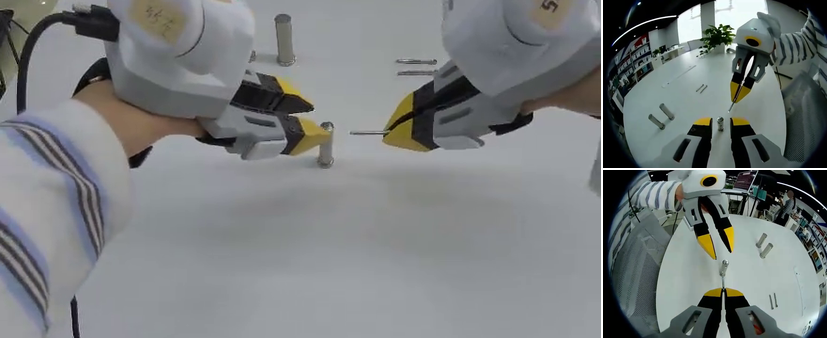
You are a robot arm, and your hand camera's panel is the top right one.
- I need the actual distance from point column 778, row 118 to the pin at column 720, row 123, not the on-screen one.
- roughly 202 mm
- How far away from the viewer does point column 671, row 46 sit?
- Roughly 2799 mm from the viewpoint.
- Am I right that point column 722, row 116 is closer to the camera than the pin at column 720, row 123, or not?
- No.
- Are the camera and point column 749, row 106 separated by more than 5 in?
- Yes.
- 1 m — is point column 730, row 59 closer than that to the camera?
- Yes.
